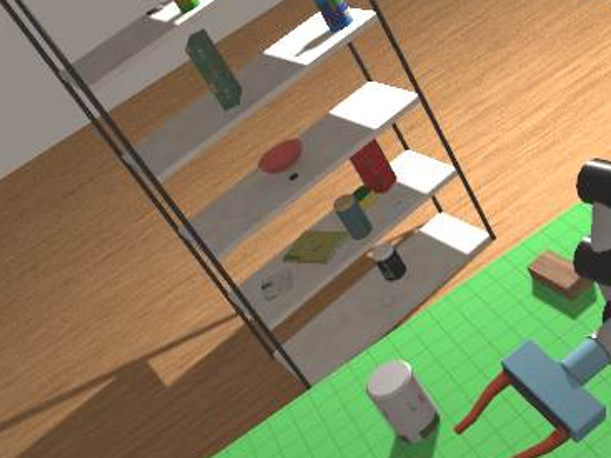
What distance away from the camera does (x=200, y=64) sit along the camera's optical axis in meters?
2.264

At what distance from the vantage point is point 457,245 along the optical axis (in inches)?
108.57

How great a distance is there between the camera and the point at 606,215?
1.150 m

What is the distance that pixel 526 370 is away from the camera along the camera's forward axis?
117.4 cm

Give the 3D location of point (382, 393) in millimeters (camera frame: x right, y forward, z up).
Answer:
(110, 1296, -236)

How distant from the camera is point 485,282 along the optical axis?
1.552m

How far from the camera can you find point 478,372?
1390 millimetres

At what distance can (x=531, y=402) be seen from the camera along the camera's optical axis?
1161 mm

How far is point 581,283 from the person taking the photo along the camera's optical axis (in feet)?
4.590

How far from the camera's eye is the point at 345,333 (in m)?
2.701
